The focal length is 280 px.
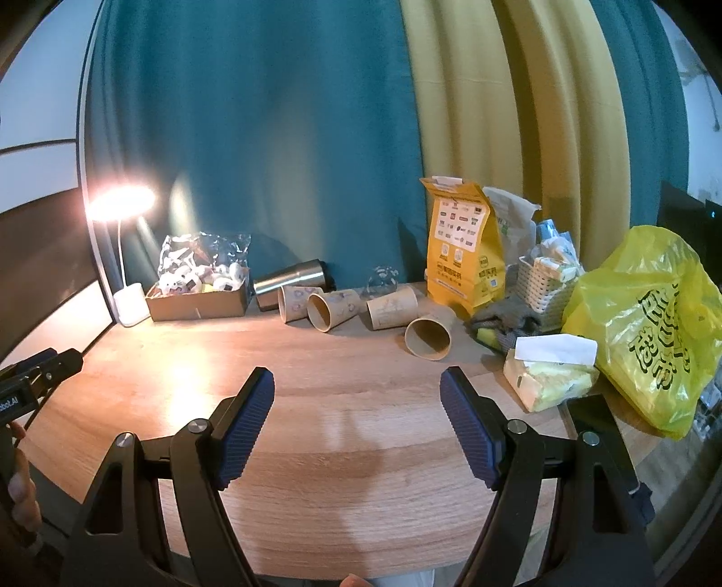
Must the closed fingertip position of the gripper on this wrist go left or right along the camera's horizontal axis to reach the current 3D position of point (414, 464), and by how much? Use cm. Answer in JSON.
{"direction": "right", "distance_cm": 5.9}

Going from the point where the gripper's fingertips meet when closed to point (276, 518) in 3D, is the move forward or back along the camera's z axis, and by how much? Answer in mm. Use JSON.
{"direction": "forward", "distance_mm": 66}

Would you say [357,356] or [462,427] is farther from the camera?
[357,356]

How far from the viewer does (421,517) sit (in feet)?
0.634

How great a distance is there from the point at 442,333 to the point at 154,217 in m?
0.683

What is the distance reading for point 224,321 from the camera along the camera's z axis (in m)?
0.538

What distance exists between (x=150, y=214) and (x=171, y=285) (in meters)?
0.200

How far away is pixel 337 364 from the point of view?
16.41 inches

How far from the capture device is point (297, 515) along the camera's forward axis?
20.0cm

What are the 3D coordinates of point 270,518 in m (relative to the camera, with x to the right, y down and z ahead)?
(-0.085, 0.216, 0.195)

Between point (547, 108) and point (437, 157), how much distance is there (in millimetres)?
311

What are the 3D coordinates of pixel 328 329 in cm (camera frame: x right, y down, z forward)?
(-5.2, 6.0, 48.7)

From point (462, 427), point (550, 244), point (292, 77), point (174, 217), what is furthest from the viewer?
point (174, 217)

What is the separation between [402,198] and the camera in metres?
0.604

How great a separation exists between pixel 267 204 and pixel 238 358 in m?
0.344

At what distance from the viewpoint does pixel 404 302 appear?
0.468 meters

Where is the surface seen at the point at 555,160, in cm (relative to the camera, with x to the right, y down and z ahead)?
(45.7, -31.0, 46.2)

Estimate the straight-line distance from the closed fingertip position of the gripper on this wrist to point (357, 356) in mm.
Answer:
311

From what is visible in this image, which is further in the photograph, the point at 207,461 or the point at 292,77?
the point at 292,77

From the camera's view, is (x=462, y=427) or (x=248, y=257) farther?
(x=248, y=257)

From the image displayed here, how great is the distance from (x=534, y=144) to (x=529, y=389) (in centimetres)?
59.4

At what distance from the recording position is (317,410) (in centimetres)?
33.2

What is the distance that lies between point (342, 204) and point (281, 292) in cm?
23.6

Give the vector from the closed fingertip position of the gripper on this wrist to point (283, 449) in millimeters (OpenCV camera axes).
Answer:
(-87, 140, 146)

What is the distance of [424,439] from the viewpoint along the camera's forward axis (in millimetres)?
280

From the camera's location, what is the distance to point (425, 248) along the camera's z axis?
0.670 metres

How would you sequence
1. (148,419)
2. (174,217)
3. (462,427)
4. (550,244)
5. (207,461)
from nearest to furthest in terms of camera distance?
(207,461) < (462,427) < (148,419) < (550,244) < (174,217)
